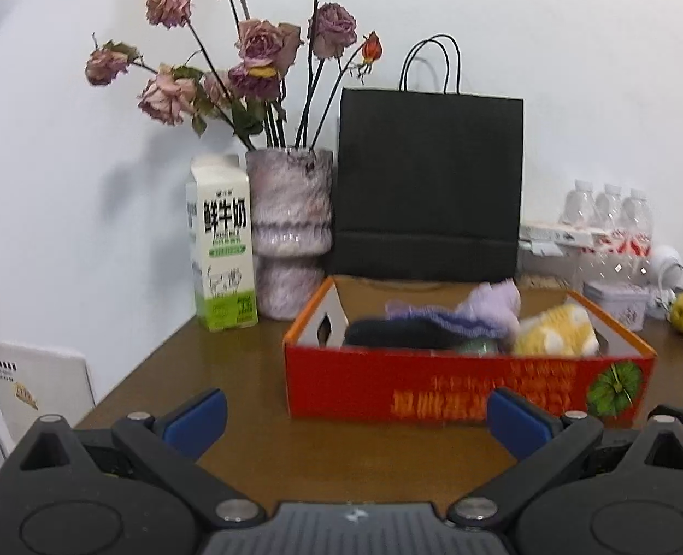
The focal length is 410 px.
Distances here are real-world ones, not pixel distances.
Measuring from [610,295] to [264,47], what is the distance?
0.57 meters

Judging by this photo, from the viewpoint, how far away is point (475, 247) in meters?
0.53

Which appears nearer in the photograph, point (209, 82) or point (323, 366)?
point (323, 366)

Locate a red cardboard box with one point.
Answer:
(469, 382)

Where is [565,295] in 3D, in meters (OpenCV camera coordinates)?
(0.298, 0.022, 0.486)

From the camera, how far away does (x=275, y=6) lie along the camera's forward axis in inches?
22.46

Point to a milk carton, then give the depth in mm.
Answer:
[223,243], 510 mm

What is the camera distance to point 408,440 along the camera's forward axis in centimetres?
30.2

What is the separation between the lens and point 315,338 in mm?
390

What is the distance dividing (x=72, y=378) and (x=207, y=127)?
628mm

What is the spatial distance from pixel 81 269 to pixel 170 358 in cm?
43.6

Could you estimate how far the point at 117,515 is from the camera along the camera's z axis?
0.163 ft

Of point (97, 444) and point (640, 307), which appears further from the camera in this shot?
point (640, 307)

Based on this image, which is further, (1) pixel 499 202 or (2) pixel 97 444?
(1) pixel 499 202

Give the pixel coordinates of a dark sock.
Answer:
[398,334]

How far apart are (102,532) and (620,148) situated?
2.623ft

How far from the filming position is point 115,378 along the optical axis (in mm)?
757

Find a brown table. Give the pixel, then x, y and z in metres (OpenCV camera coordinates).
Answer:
[249,444], at (-0.073, 0.131, 0.295)

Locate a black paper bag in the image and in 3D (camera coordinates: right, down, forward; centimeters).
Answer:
(430,182), at (11.6, -12.6, 51.9)

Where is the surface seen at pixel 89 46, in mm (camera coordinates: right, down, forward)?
(-506, -464, 599)

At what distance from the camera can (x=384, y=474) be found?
26.2cm

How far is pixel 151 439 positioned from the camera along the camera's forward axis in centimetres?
8.0
